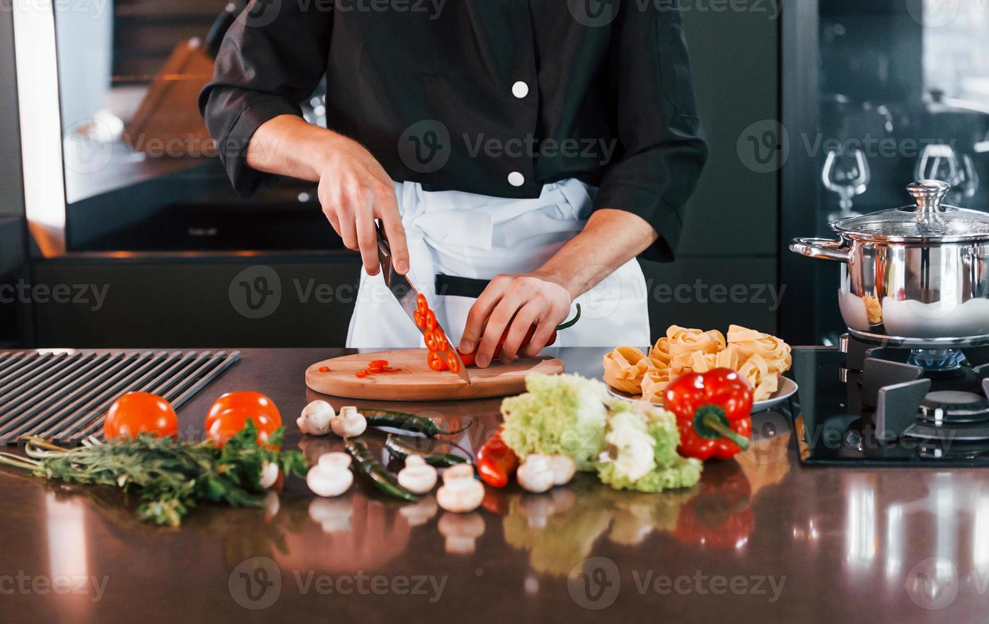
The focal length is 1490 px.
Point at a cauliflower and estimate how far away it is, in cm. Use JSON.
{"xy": [644, 451], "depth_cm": 136.8}
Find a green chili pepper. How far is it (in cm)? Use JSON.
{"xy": [406, 422], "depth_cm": 157.7}
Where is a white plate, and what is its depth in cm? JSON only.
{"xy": [757, 407], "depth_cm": 160.7}
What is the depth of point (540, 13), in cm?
211.6
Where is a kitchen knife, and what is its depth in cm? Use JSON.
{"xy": [408, 296], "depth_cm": 186.1}
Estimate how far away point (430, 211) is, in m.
2.17
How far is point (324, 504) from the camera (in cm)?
137.4
